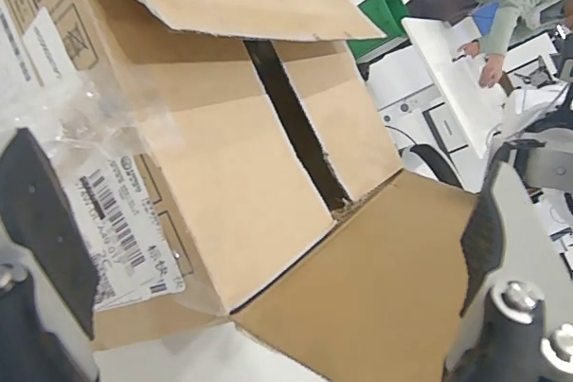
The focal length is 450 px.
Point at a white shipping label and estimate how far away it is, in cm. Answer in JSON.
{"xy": [111, 204], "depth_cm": 22.8}
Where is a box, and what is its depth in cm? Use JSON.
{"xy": [262, 196], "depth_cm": 25.5}
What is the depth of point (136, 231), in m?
0.222
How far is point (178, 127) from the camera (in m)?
0.228
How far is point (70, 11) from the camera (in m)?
0.224
